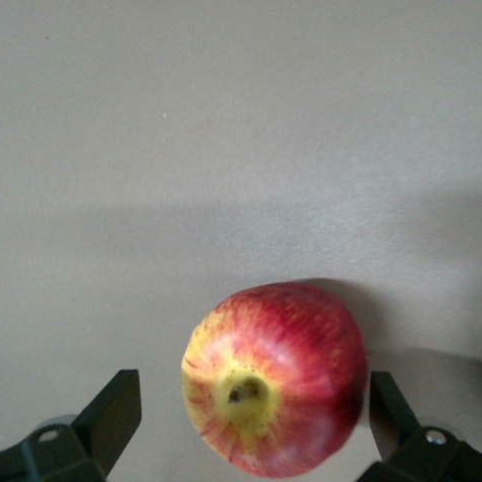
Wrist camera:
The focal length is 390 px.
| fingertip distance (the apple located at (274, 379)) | 0.040 meters |
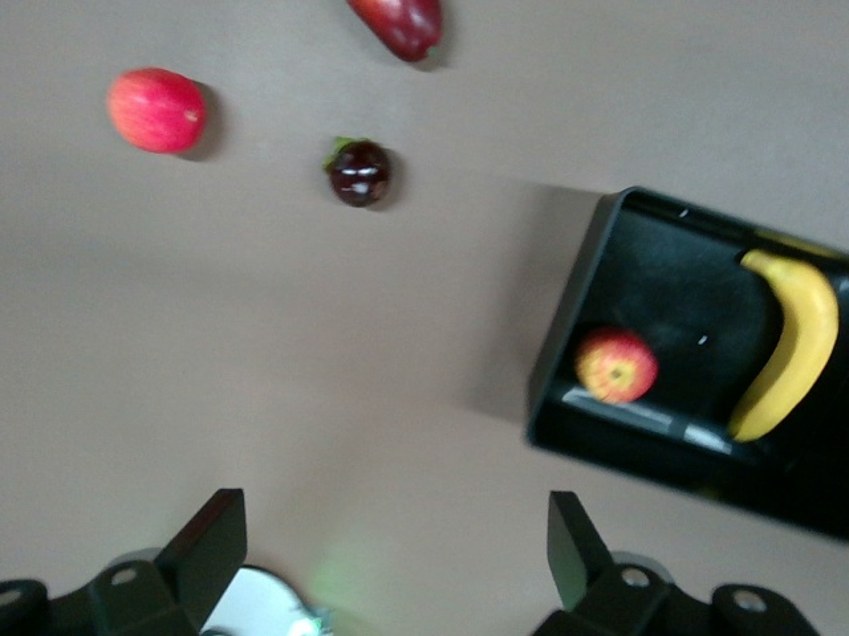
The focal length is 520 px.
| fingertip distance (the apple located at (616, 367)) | 0.360 meters |
